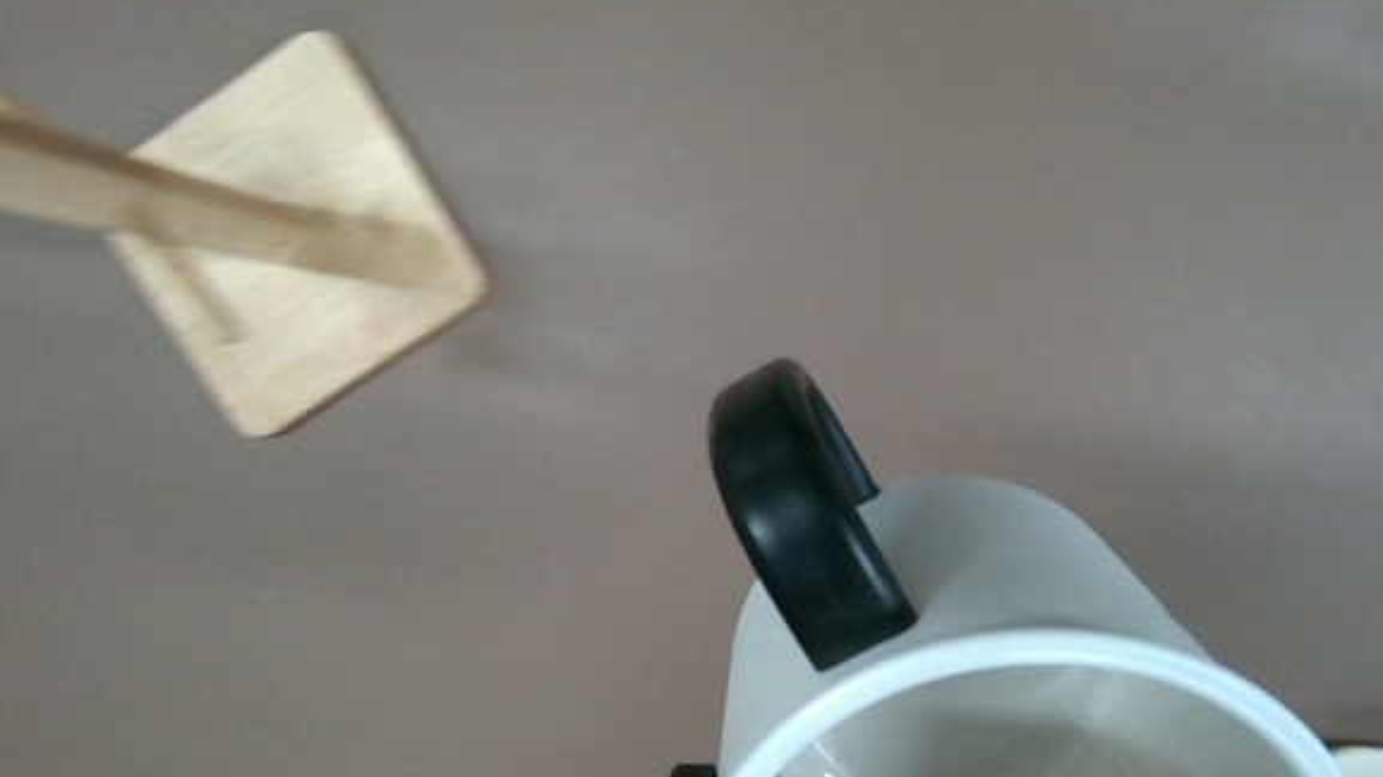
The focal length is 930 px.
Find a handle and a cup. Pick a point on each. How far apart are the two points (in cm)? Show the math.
Handle: at (792, 476), depth ≈ 11.2 cm
Cup: at (976, 715), depth ≈ 20.1 cm
Offset across the image ≈ 6.5 cm
Depth offset = 20.1 - 11.2 = 8.9 cm
Straight-line distance = √(offset across the image² + depth offset²) = √(6.5² + 8.9²) = 11.0 cm
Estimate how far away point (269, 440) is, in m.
0.512
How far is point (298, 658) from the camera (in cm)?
52.9
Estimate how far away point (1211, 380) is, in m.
0.492
